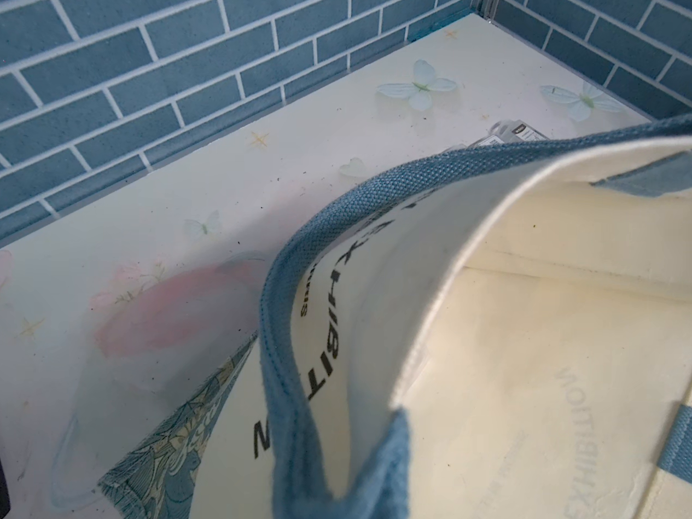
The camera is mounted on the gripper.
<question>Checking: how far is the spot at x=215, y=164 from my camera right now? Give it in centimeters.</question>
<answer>About 48.8 centimeters.</answer>
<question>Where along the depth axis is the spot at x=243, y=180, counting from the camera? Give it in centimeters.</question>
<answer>About 47.4 centimeters.</answer>
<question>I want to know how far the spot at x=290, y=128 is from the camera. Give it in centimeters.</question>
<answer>About 52.4 centimeters.</answer>
